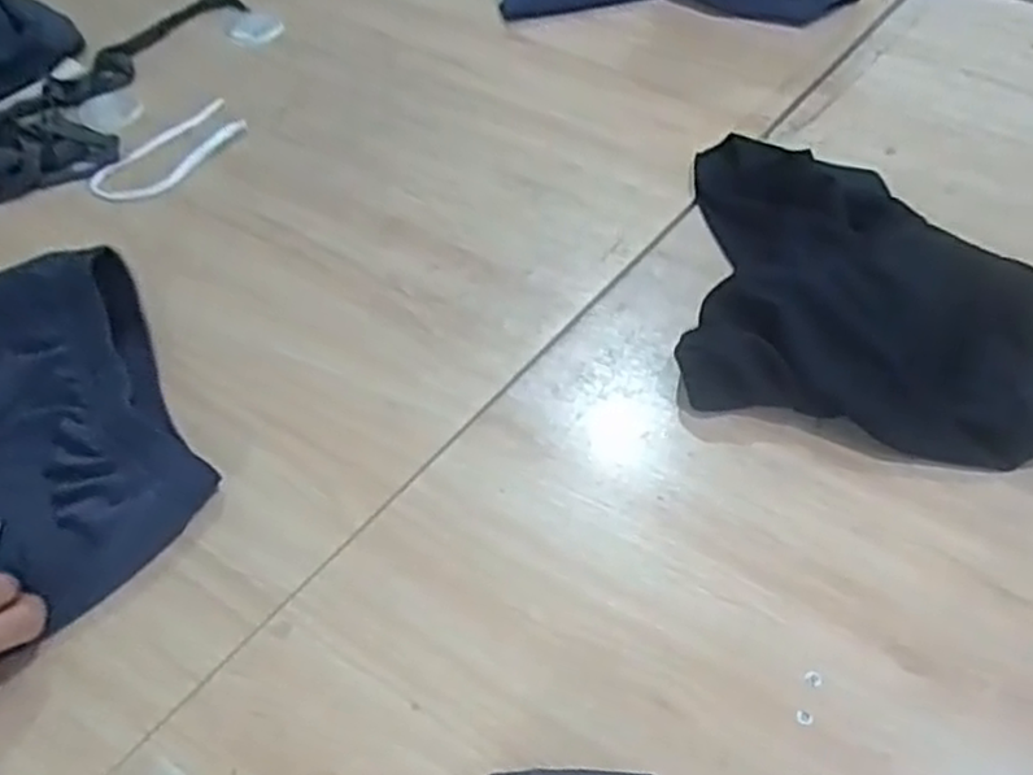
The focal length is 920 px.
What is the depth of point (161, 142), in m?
0.90
